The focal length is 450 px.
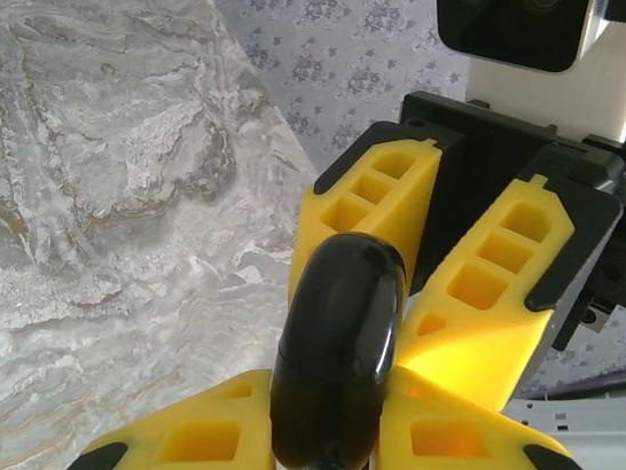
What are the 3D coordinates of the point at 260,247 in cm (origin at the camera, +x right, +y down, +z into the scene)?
(-5.7, 1.3, 49.0)

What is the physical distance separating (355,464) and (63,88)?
0.392 m

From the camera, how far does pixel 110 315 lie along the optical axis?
0.331 meters

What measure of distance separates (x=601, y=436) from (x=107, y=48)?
529 mm

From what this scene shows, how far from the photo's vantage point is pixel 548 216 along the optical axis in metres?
0.106

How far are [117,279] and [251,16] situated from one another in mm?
464

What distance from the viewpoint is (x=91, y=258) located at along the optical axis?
1.095ft

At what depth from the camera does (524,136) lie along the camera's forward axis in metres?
0.128

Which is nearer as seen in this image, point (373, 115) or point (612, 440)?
point (612, 440)

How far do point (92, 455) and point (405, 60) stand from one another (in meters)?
0.612

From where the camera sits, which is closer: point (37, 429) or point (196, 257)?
point (37, 429)

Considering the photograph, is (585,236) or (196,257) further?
(196,257)

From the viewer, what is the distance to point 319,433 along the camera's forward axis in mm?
70

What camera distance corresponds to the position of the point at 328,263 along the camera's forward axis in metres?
0.076

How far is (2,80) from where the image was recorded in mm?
325

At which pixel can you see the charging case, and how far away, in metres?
(339, 319), 0.071 metres

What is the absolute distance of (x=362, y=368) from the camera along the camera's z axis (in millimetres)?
69

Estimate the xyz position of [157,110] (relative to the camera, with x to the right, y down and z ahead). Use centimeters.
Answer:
(-15.3, -12.2, 43.8)
